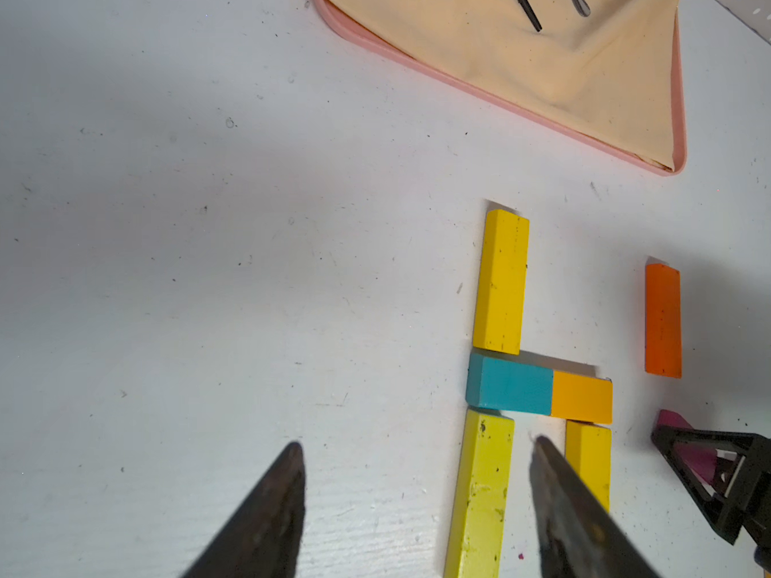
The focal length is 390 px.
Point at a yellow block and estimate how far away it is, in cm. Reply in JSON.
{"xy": [472, 567], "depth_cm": 21.9}
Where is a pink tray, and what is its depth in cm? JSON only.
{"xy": [350, 30], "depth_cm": 24.5}
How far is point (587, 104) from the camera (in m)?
0.33
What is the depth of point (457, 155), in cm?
27.9
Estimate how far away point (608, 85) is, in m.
0.35
